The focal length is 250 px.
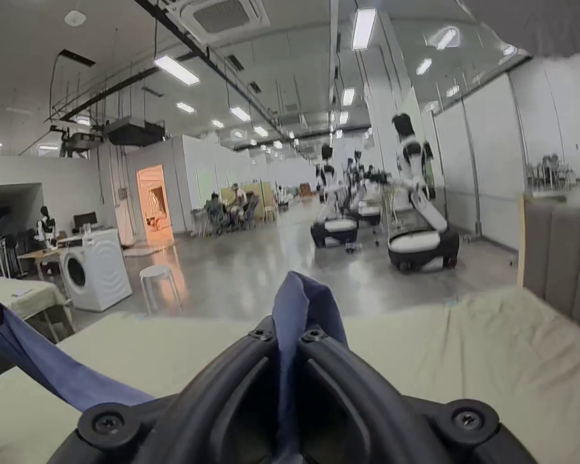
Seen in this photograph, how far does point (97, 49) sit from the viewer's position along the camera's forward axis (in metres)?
3.92

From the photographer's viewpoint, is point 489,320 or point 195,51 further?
point 195,51

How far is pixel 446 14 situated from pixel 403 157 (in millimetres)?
6582

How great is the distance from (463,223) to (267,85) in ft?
25.52

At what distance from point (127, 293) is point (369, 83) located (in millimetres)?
6556

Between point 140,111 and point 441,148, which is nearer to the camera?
point 441,148

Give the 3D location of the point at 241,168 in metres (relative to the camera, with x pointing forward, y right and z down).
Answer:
(8.496, -1.681, -2.177)

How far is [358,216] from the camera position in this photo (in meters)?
4.68

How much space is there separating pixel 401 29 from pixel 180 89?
727.1 cm

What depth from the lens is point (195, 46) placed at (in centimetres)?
334.9

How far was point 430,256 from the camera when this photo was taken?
7.064ft

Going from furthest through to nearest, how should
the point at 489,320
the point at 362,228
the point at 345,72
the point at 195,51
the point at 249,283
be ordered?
1. the point at 345,72
2. the point at 362,228
3. the point at 195,51
4. the point at 249,283
5. the point at 489,320

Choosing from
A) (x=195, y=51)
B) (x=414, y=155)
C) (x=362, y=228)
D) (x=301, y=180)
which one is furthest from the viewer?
(x=301, y=180)

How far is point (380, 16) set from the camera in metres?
4.71

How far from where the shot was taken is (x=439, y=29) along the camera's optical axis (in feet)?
16.35

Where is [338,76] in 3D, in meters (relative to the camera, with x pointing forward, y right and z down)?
(6.667, 1.517, -4.717)

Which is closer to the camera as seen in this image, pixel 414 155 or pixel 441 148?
pixel 414 155

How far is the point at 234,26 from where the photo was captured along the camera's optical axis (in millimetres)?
2590

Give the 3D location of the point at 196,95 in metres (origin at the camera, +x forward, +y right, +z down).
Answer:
(7.448, -3.189, -4.613)

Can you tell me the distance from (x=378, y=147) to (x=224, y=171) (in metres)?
5.08

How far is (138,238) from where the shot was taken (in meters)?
7.51

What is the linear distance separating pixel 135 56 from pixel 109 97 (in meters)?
2.13

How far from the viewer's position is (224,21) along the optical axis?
241.5 centimetres
